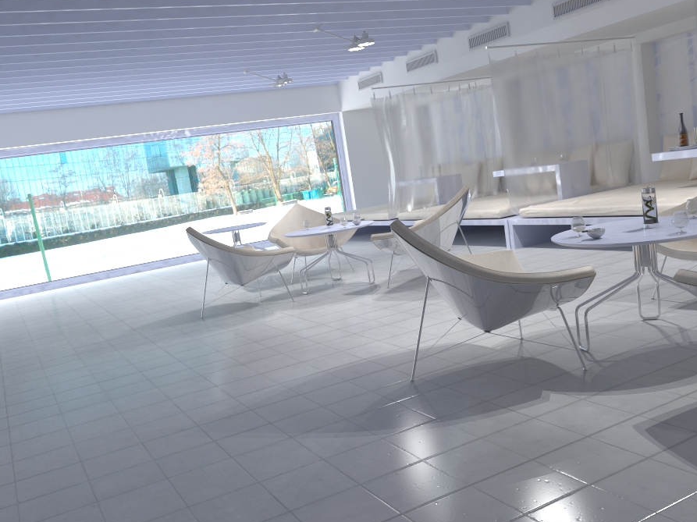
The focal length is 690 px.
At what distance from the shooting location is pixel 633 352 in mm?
3166

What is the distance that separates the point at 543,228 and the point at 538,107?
4.00 feet

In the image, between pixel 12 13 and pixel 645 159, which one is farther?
pixel 645 159

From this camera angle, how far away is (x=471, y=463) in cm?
227

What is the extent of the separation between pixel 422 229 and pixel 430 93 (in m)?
4.09

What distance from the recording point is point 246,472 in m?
2.47

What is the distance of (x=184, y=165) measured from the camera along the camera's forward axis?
1219cm

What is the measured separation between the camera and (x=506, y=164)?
6.90 metres

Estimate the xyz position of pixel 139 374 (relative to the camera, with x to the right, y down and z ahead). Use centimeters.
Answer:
(-125, 68, 412)

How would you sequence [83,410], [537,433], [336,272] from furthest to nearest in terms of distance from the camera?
[336,272]
[83,410]
[537,433]

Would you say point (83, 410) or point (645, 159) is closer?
point (83, 410)

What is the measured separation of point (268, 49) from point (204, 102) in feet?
9.29

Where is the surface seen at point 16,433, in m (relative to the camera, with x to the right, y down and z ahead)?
(-1.61, 0.84, 3.34)

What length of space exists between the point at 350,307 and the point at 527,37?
4.15 metres

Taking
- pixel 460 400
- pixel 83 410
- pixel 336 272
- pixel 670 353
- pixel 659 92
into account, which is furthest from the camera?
pixel 659 92

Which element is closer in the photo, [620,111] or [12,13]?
[12,13]

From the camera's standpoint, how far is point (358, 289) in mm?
5963

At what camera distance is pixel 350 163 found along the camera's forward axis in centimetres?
1171

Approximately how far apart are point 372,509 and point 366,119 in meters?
10.2

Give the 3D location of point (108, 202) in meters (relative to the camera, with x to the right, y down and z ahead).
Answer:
(-4.02, -0.98, 11.61)

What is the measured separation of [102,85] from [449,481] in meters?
7.66

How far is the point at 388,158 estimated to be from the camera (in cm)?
884

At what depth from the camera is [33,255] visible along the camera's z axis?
11111 mm
